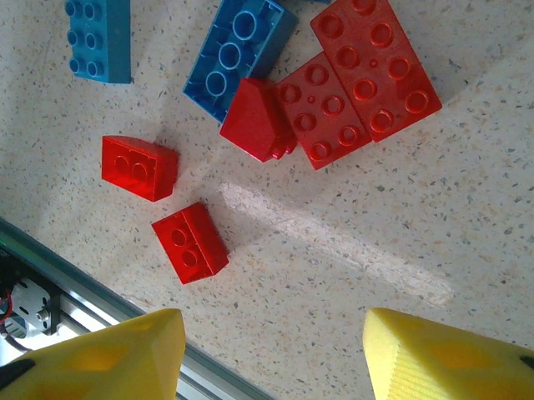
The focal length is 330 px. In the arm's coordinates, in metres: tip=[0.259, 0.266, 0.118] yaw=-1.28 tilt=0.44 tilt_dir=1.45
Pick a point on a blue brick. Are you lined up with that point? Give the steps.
Blue brick: pixel (249, 33)
Going straight down, the gripper lands at: (347, 214)
Gap right in the picture ≈ -0.050 m
Gap up in the picture ≈ 0.095 m
Picture right, in the arm's axes = (cos(yaw), sin(yaw)) = (cos(-1.28), sin(-1.28)) = (0.287, -0.958)
Picture up, in the arm's axes = (-sin(yaw), cos(yaw)) = (0.958, 0.287)
Move = gap right × picture right + gap up × picture up = -0.050 × (0.287, -0.958) + 0.095 × (0.958, 0.287) = (0.077, 0.075) m
New position = tip + move = (0.259, 0.266) + (0.077, 0.075) = (0.336, 0.341) m
Length of the move = √(0.077² + 0.075²) = 0.107 m
Lined up (within 0.02 m)? 0.107 ≥ 0.02, so no
